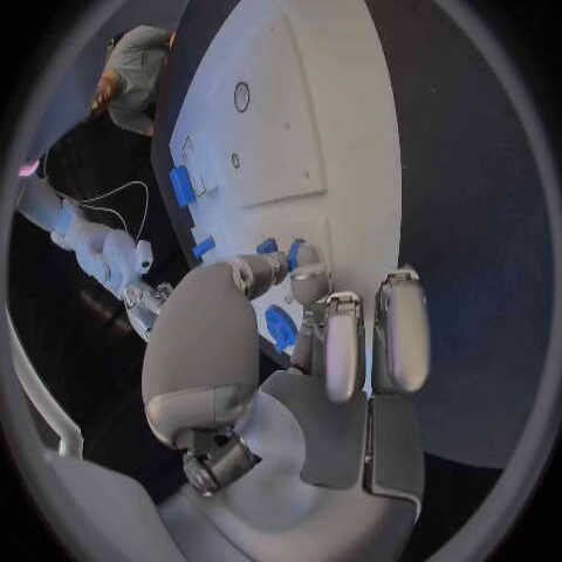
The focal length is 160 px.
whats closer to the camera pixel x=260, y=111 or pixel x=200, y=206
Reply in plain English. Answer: It looks like pixel x=260, y=111 is nearer.
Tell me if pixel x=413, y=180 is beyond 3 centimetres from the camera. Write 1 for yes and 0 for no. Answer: 1
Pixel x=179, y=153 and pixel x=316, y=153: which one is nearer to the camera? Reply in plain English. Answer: Pixel x=316, y=153 is nearer.
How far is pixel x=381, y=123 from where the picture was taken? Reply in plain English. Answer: It's roughly 6.1 centimetres from the lens.
